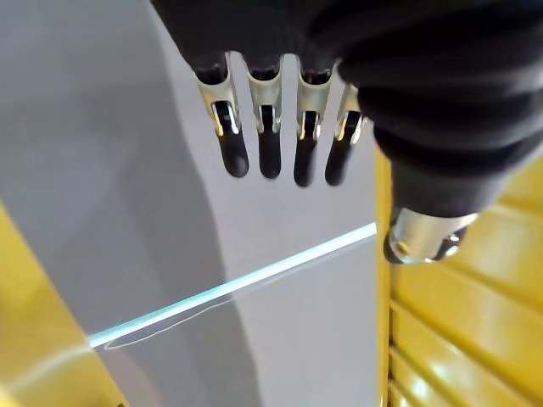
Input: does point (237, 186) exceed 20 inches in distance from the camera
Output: Yes
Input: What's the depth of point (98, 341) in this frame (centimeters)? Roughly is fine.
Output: 74 centimeters
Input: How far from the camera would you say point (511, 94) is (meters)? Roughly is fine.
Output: 0.09 meters
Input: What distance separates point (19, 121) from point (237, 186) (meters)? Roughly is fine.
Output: 0.49 meters
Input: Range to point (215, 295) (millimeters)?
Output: 842 millimeters
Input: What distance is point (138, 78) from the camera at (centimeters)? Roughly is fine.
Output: 62 centimeters
